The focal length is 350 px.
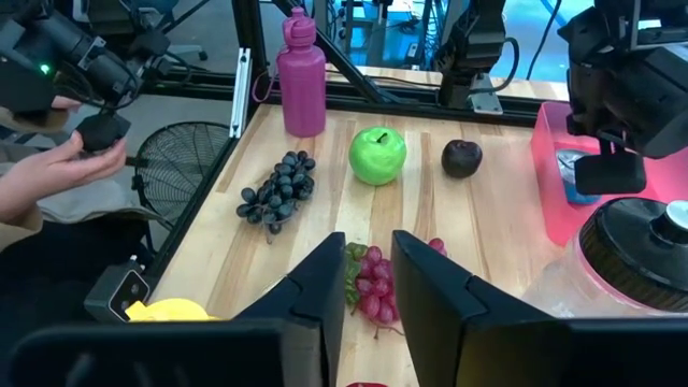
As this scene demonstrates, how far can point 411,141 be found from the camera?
59.0 centimetres

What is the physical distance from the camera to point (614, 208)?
20.7cm

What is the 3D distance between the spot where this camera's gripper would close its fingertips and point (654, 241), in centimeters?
17.6

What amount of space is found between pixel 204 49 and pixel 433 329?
2988 mm

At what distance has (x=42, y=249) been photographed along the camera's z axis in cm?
59.6

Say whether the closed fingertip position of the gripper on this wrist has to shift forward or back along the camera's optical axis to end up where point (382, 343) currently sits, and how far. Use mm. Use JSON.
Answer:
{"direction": "forward", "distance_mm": 242}

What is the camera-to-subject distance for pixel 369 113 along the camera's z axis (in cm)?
64.8

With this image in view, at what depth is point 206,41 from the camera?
2.76 meters

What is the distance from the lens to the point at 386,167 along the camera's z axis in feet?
1.55

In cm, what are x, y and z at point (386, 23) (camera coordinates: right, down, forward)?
(34.8, -131.6, 274.0)

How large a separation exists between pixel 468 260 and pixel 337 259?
37.9 centimetres

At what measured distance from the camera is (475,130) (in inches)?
24.26

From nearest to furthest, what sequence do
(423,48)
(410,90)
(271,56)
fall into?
(271,56)
(410,90)
(423,48)

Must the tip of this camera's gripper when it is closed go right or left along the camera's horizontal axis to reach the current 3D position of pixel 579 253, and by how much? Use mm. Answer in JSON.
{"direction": "right", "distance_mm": 133}

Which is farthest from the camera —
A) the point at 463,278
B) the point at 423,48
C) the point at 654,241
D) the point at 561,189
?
the point at 423,48

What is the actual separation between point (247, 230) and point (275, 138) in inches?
7.79

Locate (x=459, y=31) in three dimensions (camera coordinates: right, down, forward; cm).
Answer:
(17.7, -24.0, 52.6)

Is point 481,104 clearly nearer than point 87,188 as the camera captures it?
Yes

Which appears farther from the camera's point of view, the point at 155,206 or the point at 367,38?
the point at 367,38

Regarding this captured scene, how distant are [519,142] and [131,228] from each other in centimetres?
84.1

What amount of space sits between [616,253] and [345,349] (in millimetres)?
248

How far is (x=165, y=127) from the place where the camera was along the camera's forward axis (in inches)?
46.13

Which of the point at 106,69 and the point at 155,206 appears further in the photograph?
the point at 155,206

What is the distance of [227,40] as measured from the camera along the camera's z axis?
109.49 inches

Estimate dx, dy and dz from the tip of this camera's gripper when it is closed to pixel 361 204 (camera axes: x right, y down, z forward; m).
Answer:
(0.016, 0.001, 0.376)

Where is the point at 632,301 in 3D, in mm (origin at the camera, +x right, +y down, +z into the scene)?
(157, 60, 188)
